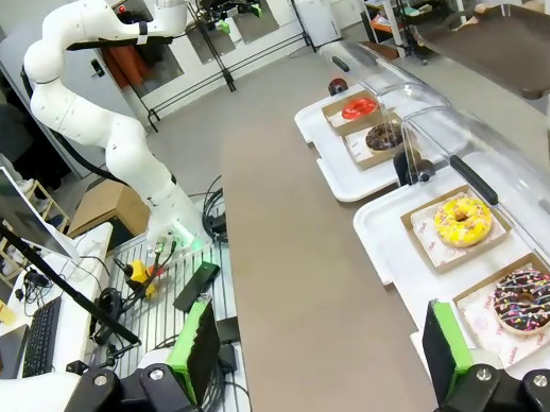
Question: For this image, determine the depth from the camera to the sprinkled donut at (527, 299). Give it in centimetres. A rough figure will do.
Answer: Its depth is about 41cm.

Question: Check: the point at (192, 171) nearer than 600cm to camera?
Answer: yes

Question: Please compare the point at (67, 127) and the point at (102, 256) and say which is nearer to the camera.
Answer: Going with the point at (67, 127).

